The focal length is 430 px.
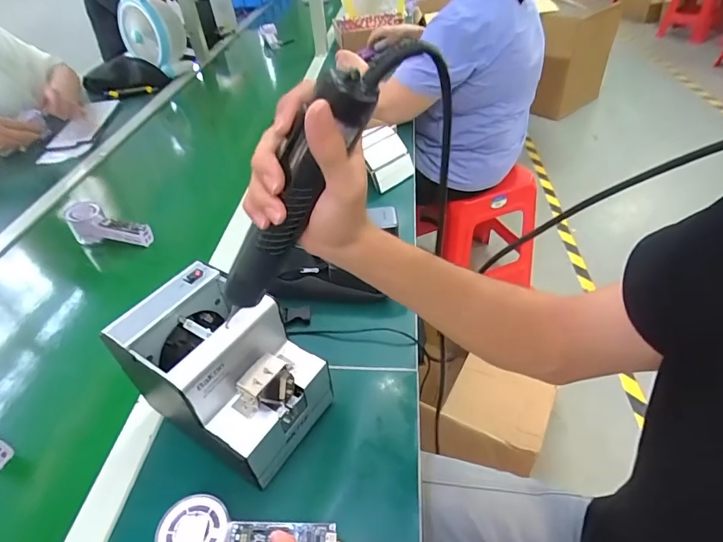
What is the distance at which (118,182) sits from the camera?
68.93 inches

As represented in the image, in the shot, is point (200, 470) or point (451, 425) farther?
point (451, 425)

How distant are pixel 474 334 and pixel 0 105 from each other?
1515 millimetres

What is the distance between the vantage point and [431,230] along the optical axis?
1.79m

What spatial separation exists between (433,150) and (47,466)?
1.25 m

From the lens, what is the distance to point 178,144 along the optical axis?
1.81 m

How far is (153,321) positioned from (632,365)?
1.457ft

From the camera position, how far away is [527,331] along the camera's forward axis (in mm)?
383

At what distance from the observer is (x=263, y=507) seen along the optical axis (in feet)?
1.37

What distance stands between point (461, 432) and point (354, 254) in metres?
0.70

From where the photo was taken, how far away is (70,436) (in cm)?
102.3

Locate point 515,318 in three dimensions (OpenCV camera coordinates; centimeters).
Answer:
(13.7, 4.2, 38.0)

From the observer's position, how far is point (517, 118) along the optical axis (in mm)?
1164

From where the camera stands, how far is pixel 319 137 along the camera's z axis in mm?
243

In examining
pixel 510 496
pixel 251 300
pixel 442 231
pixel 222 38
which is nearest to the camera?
pixel 251 300

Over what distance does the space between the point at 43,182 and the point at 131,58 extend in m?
0.68

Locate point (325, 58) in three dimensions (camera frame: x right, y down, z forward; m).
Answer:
(-0.148, -0.865, 1.745)

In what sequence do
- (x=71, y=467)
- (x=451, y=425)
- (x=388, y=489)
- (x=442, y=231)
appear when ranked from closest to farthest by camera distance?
(x=388, y=489) < (x=451, y=425) < (x=71, y=467) < (x=442, y=231)

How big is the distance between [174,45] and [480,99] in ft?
3.97

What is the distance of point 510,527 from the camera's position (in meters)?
0.54

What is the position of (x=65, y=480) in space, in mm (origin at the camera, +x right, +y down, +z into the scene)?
(-692, 490, 1005)

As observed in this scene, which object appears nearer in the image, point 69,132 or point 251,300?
point 251,300
